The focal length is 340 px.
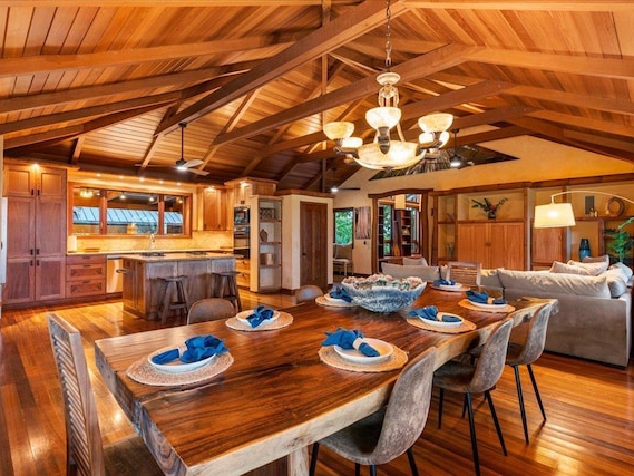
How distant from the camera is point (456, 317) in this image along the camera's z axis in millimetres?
1989

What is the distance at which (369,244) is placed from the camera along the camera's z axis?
9765mm

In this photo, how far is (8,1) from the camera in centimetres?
193

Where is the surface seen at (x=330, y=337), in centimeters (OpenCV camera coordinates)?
(6, 46, 157)

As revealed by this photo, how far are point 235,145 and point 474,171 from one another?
18.7 feet

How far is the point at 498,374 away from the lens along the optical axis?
1927 mm

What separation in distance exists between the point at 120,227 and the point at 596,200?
9781mm

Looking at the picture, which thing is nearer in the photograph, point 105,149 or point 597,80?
point 597,80

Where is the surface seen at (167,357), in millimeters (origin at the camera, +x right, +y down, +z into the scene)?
(-600, 481, 1388)

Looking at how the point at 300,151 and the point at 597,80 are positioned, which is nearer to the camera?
the point at 597,80

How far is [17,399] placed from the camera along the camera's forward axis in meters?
2.81

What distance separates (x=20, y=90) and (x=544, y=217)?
5747mm

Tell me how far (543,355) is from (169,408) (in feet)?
13.3

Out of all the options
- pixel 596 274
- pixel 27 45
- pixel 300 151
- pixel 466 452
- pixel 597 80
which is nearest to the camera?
pixel 466 452

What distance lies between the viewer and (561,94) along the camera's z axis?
372cm

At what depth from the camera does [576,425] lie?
2.34 meters

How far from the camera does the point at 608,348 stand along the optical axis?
330cm

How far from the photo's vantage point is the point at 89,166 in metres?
7.00

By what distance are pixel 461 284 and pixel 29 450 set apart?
3.70 metres

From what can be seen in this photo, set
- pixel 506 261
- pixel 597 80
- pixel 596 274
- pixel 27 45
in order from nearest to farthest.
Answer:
pixel 27 45, pixel 597 80, pixel 596 274, pixel 506 261

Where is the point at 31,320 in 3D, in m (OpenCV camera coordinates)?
(-4.28, 1.24, 5.23)

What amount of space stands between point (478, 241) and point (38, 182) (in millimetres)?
8575
